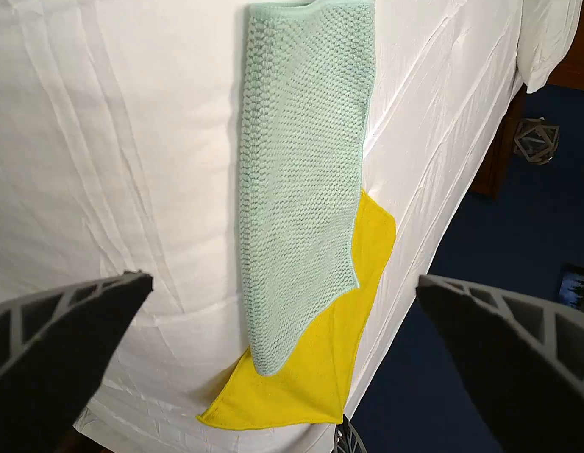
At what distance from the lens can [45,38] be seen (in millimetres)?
146

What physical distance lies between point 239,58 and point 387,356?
1.662 meters

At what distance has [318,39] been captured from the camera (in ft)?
0.775

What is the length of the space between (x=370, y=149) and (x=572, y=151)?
219.0 cm

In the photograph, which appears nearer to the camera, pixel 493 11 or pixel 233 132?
pixel 233 132

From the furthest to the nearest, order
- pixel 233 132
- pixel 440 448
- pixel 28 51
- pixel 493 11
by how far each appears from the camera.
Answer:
pixel 440 448 → pixel 493 11 → pixel 233 132 → pixel 28 51

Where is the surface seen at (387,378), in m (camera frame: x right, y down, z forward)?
(0.373, 0.593, 1.636)

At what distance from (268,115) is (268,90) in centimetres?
1.6

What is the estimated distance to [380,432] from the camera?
1515 mm

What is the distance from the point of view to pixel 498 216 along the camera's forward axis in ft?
6.849

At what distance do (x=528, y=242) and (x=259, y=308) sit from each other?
2015mm

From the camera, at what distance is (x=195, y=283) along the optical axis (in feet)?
0.877

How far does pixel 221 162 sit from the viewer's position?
22.7 cm

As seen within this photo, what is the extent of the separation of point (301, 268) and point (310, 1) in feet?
0.654

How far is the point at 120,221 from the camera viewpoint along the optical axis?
0.217 m

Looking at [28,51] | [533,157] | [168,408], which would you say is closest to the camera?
[28,51]

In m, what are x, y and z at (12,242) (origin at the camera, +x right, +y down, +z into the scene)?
(-0.178, 0.014, 0.249)

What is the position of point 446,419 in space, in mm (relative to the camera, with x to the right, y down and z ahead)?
(558, 705, 1497)

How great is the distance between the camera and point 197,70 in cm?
18.8

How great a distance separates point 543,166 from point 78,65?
2561mm

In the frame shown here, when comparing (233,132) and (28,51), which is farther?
(233,132)

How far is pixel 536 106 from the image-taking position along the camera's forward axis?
2045 mm

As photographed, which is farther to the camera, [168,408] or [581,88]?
[581,88]
